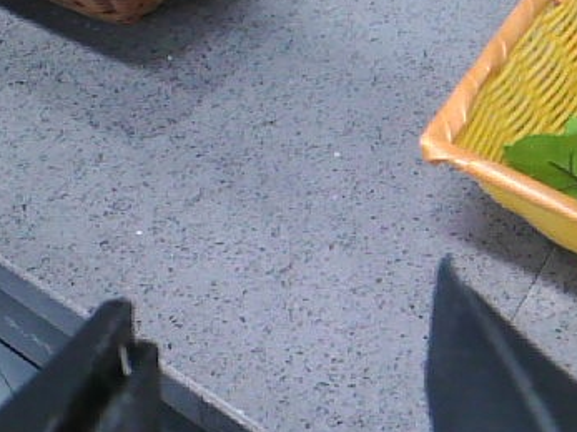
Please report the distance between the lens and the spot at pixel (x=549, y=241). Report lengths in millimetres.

402 millimetres

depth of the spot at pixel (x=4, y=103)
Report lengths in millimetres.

485 millimetres

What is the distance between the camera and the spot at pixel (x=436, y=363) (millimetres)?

100 millimetres

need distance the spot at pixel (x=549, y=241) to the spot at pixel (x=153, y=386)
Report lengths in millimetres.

332 millimetres

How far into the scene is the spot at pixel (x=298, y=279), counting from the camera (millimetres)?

397 millimetres

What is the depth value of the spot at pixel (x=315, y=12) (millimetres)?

524 millimetres

